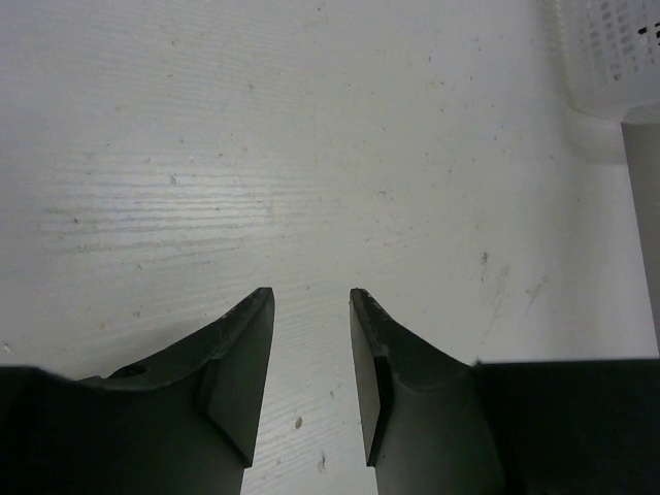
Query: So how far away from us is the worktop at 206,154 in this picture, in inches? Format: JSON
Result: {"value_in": 7.6}
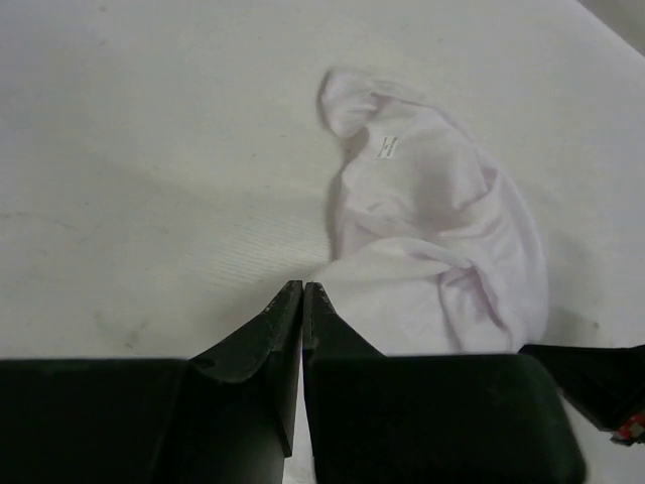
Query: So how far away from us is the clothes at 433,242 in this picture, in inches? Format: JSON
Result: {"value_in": 13.1}
